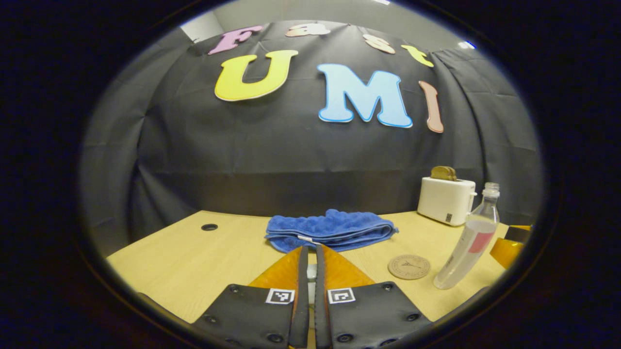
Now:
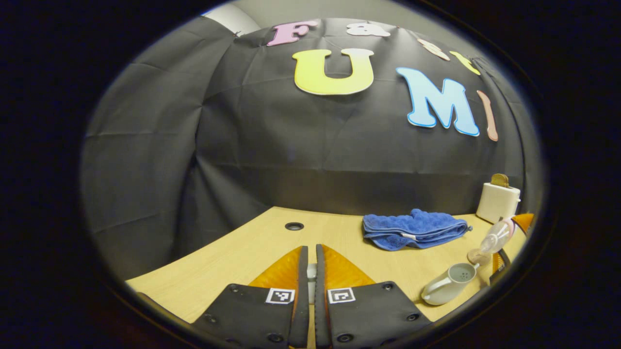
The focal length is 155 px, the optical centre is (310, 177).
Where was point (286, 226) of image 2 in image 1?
[202, 227]
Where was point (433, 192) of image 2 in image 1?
[353, 190]
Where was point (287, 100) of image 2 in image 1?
[206, 108]
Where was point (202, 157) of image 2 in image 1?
[142, 166]
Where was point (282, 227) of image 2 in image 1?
[199, 228]
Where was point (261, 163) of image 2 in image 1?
[185, 170]
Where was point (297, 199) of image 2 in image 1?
[216, 203]
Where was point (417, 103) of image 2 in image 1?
[333, 98]
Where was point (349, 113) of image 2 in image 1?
[259, 115]
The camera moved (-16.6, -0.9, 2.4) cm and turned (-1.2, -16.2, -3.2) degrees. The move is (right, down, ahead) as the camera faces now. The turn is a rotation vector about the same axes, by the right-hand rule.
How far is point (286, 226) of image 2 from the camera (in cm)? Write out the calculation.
Same point in image 1: (202, 227)
Lens distortion: too large to triangulate
Depth ~ 44.8 cm
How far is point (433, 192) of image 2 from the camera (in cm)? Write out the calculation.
Same point in image 1: (353, 190)
Lens distortion: too large to triangulate
Depth ~ 44.3 cm
